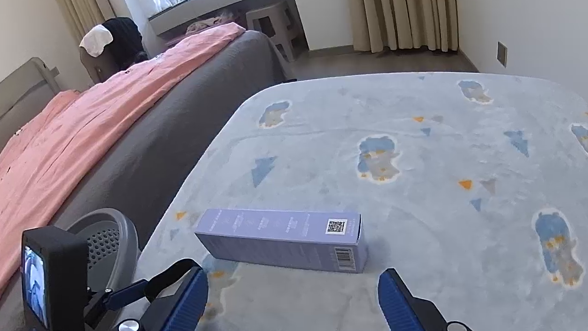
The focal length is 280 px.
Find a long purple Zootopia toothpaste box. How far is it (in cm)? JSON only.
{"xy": [279, 238], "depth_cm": 22.2}
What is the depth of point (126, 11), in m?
1.780
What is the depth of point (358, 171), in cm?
31.3
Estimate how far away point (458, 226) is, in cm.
22.9
